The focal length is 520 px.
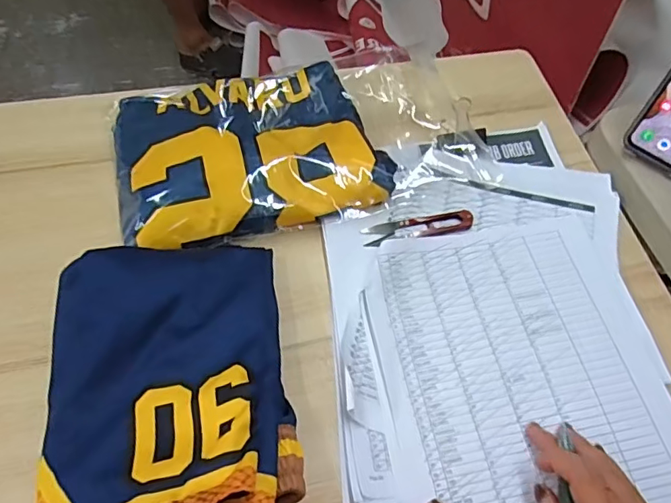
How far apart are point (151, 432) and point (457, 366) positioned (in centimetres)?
23.5

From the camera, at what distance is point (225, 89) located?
535mm

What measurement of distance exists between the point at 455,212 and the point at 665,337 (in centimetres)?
20.3

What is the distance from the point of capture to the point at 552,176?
1.695 feet

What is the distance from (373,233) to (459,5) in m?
1.24

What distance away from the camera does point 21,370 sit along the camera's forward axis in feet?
1.39

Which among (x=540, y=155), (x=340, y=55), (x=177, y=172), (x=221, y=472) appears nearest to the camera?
(x=221, y=472)

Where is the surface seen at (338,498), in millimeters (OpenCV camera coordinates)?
(2, 177, 375)

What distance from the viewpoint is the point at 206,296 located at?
1.352 ft

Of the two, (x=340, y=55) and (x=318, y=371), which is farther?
(x=340, y=55)

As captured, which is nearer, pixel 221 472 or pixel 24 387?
pixel 221 472

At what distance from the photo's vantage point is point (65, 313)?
15.59 inches

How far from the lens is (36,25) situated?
1915 millimetres

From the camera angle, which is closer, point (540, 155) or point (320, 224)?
point (320, 224)

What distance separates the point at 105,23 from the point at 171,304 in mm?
1894

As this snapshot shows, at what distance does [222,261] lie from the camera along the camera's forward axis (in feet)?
1.44

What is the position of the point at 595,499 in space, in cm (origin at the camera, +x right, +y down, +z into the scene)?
(15.7, 15.0, 31.8)

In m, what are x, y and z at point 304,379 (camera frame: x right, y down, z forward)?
(-0.025, 0.103, 0.420)

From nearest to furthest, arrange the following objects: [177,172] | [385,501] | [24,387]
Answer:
[385,501]
[24,387]
[177,172]

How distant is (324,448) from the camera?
1.282 feet

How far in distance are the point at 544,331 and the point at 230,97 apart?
0.37 m

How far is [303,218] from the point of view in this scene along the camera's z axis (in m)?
0.48

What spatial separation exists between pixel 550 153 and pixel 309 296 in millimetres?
294
